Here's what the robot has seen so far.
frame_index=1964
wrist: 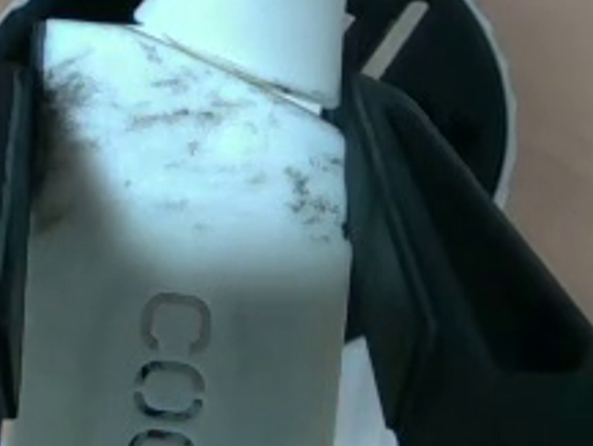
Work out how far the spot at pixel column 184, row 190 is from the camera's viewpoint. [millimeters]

115

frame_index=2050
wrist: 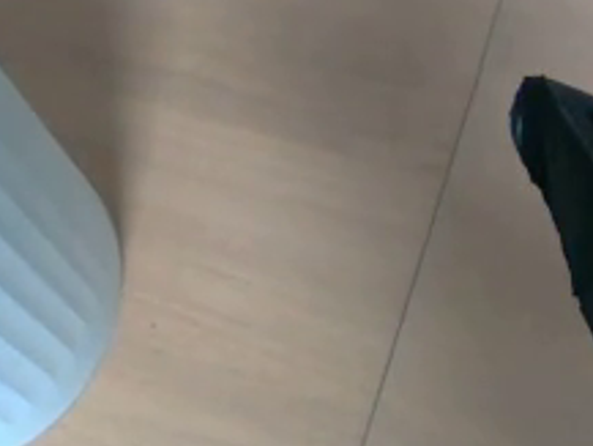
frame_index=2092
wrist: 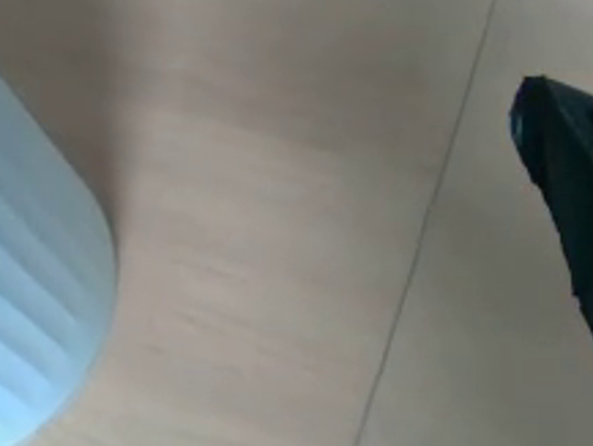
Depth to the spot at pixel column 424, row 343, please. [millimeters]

400

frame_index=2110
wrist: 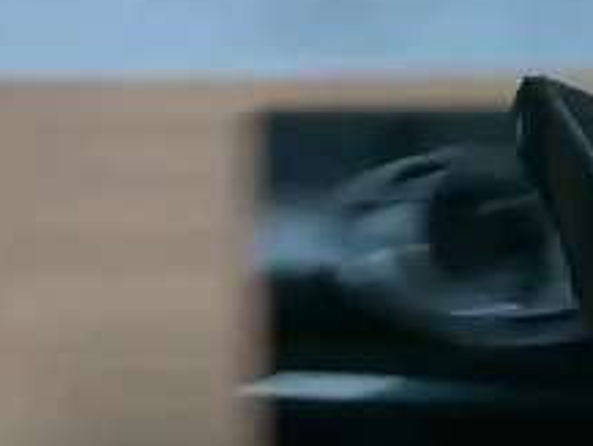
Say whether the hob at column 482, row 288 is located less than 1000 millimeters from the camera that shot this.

Yes

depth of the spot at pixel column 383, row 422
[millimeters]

563

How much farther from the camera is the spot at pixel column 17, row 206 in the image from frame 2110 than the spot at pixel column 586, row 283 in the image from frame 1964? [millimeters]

273

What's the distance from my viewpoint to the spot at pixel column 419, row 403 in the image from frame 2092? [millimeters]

391

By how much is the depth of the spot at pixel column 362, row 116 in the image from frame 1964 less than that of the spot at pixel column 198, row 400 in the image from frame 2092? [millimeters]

278

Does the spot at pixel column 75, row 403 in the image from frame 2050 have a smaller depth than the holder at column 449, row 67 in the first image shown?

No

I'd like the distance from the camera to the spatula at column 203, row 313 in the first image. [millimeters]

117

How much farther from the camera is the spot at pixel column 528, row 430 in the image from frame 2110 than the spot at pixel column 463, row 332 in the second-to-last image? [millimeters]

167

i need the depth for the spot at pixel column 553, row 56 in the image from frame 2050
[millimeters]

445

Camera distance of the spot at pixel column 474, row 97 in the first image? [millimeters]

236

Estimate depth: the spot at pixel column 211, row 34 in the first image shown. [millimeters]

115

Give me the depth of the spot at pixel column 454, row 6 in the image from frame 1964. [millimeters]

246

